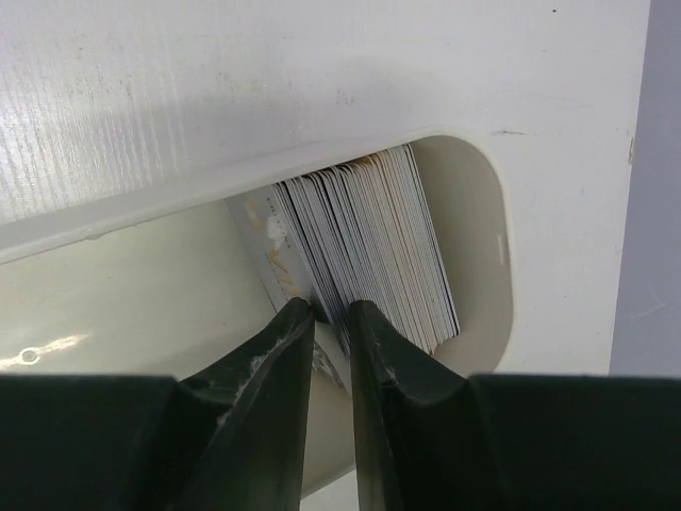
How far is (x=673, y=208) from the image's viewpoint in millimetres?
304

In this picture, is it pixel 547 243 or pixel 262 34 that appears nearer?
pixel 262 34

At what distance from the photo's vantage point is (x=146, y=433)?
0.101 feet

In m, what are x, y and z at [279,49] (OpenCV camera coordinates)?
(-0.025, -0.086, 0.176)

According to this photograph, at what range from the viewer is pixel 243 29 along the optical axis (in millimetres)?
169

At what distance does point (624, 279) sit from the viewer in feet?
1.09

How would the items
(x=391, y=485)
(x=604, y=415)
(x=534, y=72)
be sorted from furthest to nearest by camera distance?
1. (x=534, y=72)
2. (x=391, y=485)
3. (x=604, y=415)

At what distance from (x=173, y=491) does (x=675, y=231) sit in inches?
15.04

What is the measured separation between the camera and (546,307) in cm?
29.2

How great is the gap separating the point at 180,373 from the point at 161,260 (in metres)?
0.05

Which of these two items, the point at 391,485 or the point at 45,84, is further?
the point at 45,84

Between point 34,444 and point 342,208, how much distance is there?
4.28 inches

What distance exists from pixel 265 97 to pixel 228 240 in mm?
63

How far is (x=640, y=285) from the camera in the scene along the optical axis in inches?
13.19

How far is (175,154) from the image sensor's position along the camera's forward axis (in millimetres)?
166

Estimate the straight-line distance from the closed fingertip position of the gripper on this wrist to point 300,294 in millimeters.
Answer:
13

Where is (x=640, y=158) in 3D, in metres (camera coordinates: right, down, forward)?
(0.224, -0.070, 0.306)

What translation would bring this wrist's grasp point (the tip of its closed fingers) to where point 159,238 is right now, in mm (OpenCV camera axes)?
(-70, -24, 20)

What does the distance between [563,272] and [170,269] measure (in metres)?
0.26

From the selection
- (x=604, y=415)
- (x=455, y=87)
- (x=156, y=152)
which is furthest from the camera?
(x=455, y=87)

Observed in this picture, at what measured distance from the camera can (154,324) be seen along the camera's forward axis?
0.575 feet

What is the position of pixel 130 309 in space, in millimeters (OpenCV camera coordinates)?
(-85, 23, 170)

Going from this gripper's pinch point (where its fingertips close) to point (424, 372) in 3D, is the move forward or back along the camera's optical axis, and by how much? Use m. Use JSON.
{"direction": "back", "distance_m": 0.070}

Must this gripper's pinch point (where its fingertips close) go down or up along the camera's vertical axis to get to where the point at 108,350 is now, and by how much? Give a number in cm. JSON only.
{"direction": "down", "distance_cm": 2.2}

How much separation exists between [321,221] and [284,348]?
4.9 cm

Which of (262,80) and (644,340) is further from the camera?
(644,340)

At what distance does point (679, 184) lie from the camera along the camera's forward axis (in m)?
0.30
